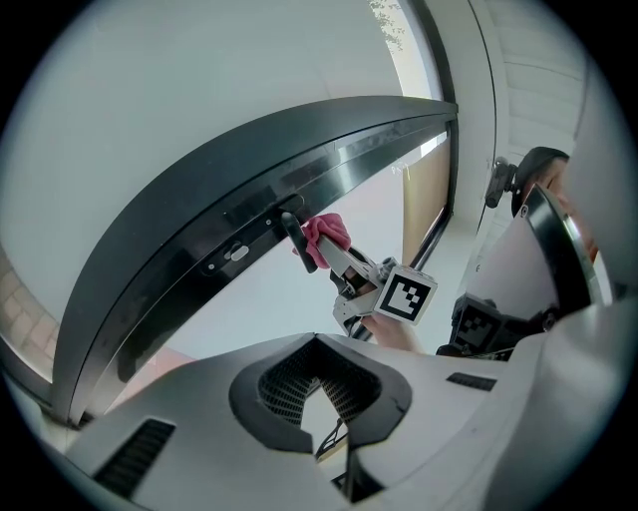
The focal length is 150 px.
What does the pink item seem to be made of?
Soft fabric

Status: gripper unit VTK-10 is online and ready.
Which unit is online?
VTK-10

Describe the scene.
A fisheye view shows a white gripper body in front of a dark-framed door or window. Near the handle, another gripper with a black-and-white marker holds a pink cloth. A person is partly visible on the right.

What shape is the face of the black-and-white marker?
It is roughly square.

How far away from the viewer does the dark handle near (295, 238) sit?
roughly 25.5 cm

